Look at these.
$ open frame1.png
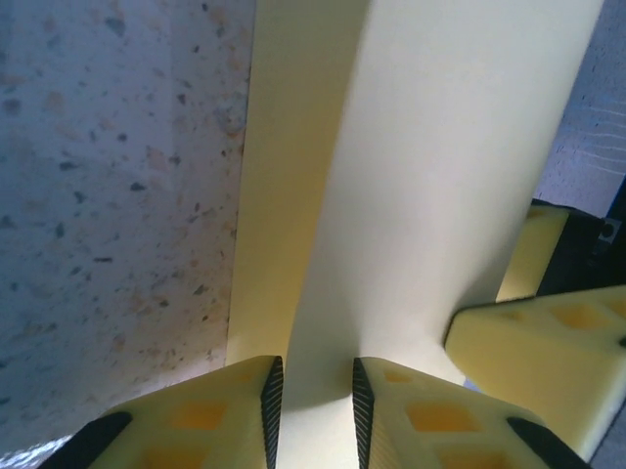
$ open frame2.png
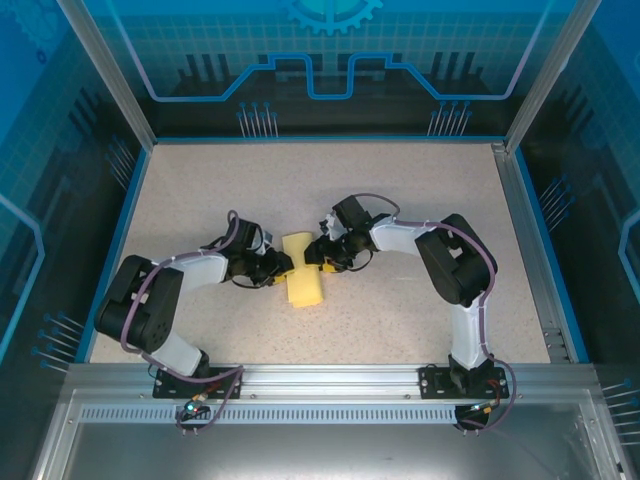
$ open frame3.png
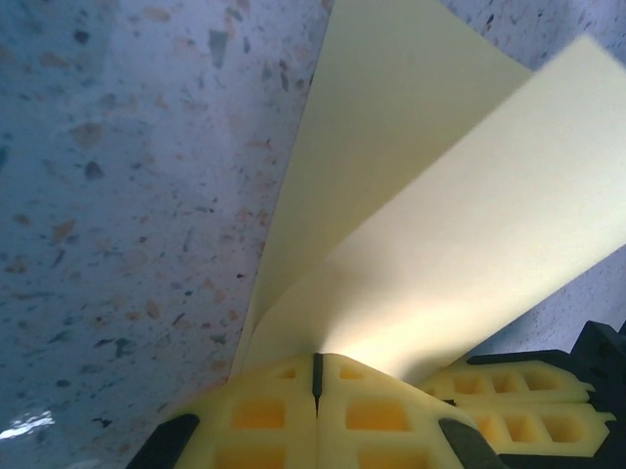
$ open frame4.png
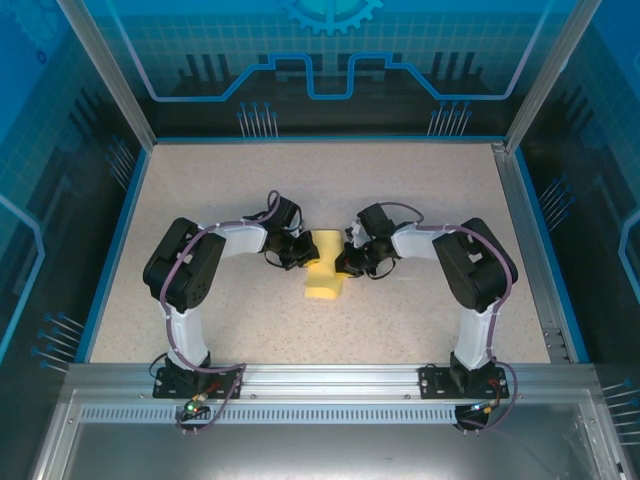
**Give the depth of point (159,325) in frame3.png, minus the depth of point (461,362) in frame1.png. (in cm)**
-4.2

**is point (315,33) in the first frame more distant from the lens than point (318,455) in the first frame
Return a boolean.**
False

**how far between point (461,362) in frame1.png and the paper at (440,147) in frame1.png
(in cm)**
6.0

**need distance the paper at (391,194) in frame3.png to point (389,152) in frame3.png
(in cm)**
1.0

